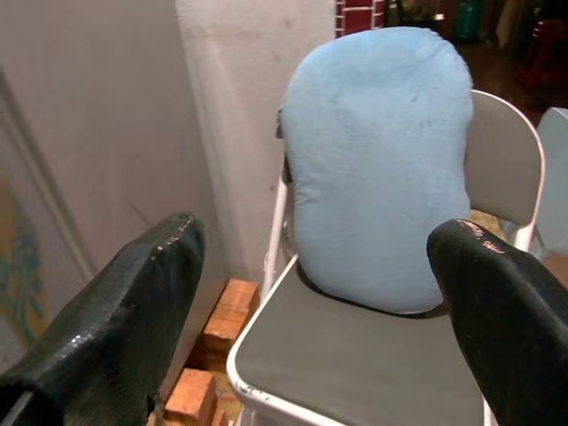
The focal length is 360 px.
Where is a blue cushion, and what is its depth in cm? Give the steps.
Location: (378, 160)
Opposite edges: (370, 306), (377, 29)
Apparent size = sqrt((377 - 370)^2 + (306 - 29)^2) = 277 px
True size: about 43.7 cm
Distance = focal length * true size / apparent size = 360 * 43.7 / 277 = 56.8 cm
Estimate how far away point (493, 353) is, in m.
0.074
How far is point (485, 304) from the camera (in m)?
0.076
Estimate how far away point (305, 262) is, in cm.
61.5
